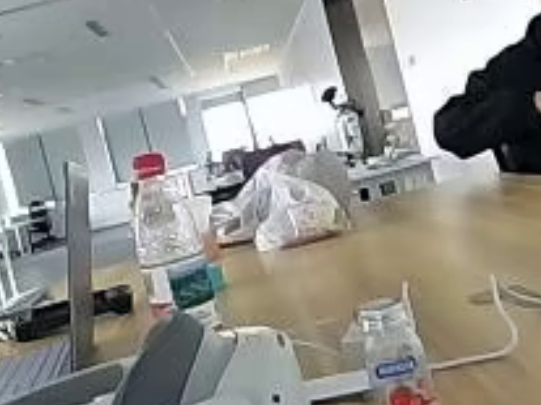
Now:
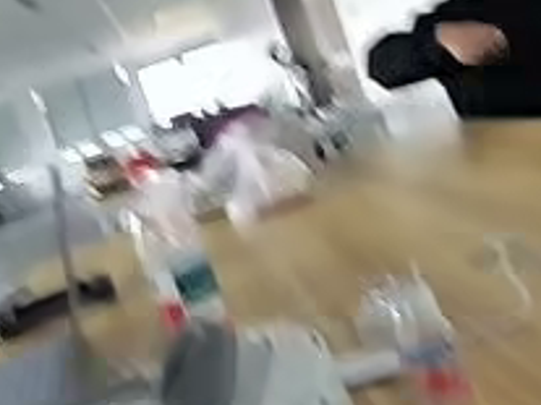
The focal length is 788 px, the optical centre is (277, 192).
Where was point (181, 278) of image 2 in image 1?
[175, 280]
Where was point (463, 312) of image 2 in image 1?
[451, 343]
